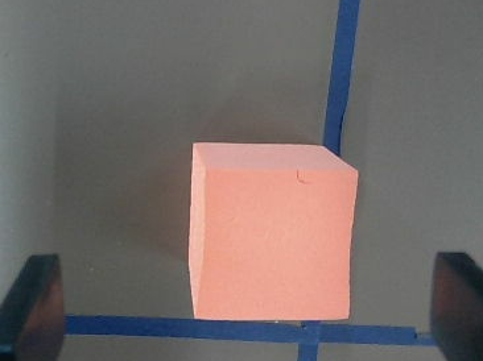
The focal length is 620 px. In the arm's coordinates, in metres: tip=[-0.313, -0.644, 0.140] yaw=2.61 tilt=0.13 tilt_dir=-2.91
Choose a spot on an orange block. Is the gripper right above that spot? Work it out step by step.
Orange block: at (271, 204)
Spot straight below the gripper: (215, 196)
Gap right in the image ≈ 0.022 m
Gap up in the image ≈ -0.003 m
Image right, in the arm's axes = (cos(yaw), sin(yaw)) = (cos(2.61), sin(2.61)) = (-0.862, 0.507)
Image up, in the arm's axes = (-sin(yaw), cos(yaw)) = (-0.507, -0.862)
Move = gap right × image right + gap up × image up = 0.022 × (-0.862, 0.507) + (-0.003) × (-0.507, -0.862) = (-0.017, 0.014) m
New position = tip + move = (-0.313, -0.644) + (-0.017, 0.014) = (-0.330, -0.630) m
Distance to move = √((-0.017)² + 0.014²) = 0.022 m
Lined up (within 0.02 m)? 0.022 ≥ 0.02, so no
